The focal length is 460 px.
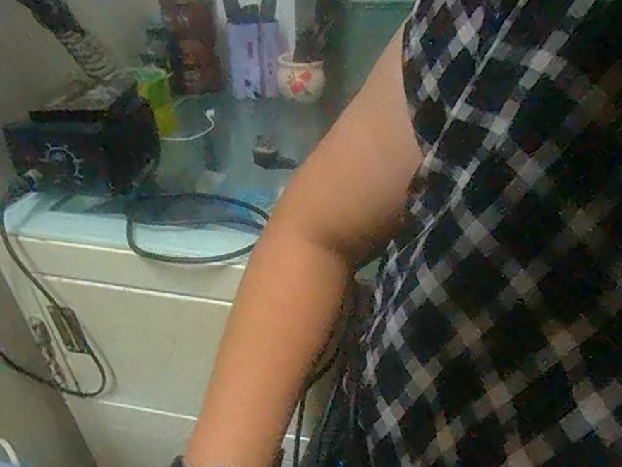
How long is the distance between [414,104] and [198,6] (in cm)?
72.9

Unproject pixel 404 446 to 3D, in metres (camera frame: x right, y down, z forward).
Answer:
(0.038, 0.087, 0.189)

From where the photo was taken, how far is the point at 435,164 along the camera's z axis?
0.721ft

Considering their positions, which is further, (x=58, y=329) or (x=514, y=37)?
(x=58, y=329)

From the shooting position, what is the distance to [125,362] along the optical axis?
2.029ft

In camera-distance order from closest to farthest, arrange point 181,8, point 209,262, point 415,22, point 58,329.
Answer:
point 415,22, point 209,262, point 58,329, point 181,8

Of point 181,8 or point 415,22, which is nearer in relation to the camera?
point 415,22

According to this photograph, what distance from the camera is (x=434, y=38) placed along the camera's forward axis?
0.721 ft

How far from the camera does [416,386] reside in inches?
7.38

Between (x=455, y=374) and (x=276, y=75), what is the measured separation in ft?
2.522

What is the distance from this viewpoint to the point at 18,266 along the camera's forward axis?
1.788ft

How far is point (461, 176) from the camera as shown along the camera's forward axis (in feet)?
0.687

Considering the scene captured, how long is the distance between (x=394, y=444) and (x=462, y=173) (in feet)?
0.399

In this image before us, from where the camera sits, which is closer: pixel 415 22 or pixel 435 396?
pixel 435 396

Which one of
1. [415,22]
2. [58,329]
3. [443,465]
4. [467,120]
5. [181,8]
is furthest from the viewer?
[181,8]

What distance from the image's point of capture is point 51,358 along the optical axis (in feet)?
2.066

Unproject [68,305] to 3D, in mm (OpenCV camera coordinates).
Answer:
(-297, 88, 569)

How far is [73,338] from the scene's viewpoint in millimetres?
607

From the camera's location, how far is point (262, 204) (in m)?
1.036

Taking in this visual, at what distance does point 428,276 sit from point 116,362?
55.7 cm

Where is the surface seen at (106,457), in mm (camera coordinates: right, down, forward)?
(-301, 331, 683)

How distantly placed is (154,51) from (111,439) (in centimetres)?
62.8
